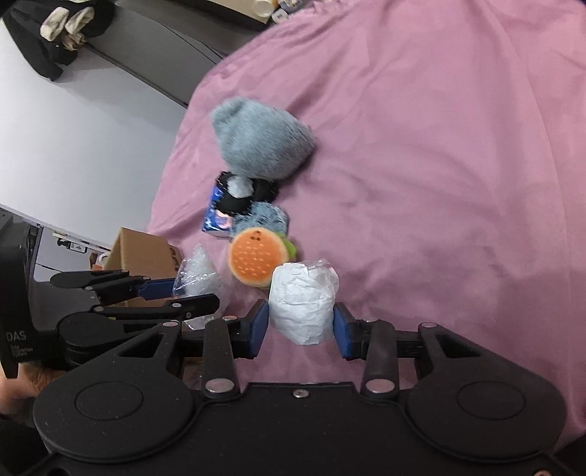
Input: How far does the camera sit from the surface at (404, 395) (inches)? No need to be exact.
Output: 2 in
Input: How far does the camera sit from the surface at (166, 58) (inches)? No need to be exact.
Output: 41 in
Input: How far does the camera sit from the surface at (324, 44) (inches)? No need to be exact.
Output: 12 in
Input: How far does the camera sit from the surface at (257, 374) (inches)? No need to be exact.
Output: 9 in
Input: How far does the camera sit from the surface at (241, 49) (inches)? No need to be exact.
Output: 18 in
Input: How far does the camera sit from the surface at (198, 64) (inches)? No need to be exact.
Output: 44 in
